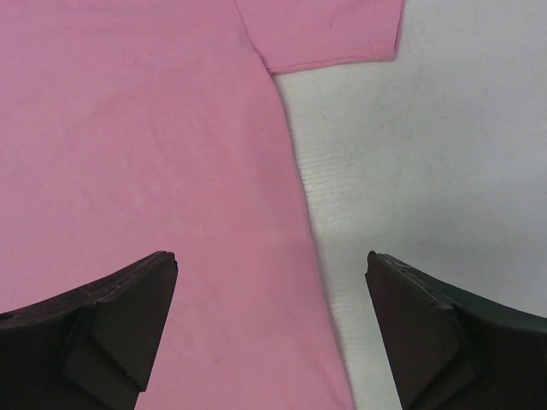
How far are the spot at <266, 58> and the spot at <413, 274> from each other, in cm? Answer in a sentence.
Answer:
A straight line from the spot at <266, 58> to the spot at <413, 274> would be 21.4 cm long.
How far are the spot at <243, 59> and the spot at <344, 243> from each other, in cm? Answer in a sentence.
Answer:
A straight line from the spot at <243, 59> to the spot at <344, 243> would be 16.6 cm long.
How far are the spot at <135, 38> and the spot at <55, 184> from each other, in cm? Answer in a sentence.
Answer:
A straight line from the spot at <135, 38> to the spot at <55, 184> would be 15.3 cm long.
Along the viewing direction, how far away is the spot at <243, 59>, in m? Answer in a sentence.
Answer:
The distance between the lens and the spot at <243, 59> is 0.269 m.
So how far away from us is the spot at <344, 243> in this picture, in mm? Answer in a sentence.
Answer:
In this image, the depth of the spot at <344, 243> is roughly 251 mm.
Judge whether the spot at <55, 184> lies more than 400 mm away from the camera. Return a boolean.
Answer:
False
